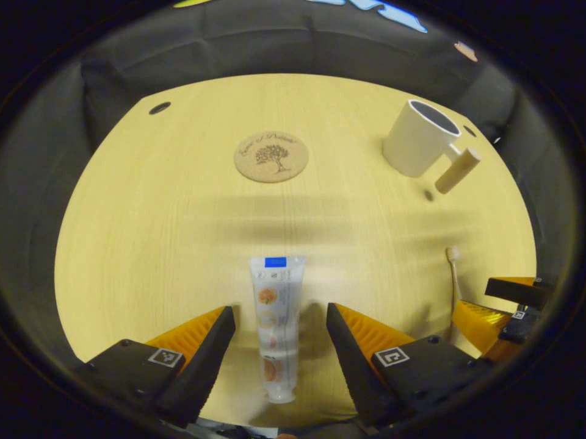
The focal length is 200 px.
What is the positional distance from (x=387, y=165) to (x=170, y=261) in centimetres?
33.5

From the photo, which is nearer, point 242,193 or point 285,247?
point 285,247

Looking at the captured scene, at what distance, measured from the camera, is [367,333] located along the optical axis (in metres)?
0.096

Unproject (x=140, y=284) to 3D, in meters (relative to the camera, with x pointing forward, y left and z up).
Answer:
(0.168, 0.181, -0.088)

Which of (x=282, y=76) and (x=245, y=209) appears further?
(x=282, y=76)

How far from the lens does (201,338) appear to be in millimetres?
87

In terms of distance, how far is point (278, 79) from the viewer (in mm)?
403

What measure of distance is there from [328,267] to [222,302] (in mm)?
118

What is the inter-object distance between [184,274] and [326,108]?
0.405 meters

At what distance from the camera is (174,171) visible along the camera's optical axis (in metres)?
0.242

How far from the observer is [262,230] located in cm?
21.1

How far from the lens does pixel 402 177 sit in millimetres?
262

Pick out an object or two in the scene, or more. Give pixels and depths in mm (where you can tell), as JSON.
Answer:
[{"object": "white toothpaste tube", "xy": [275, 316]}, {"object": "wooden desktop", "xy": [165, 208], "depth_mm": 215}, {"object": "round cork coaster", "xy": [270, 156], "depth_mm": 254}, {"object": "cup", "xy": [421, 139], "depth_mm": 195}]

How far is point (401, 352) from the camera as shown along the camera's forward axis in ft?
0.206

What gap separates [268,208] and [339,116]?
0.264 meters

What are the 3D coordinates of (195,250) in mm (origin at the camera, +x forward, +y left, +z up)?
(195, 108, -40)

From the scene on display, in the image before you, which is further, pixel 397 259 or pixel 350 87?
pixel 350 87

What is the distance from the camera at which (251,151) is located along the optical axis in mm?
257
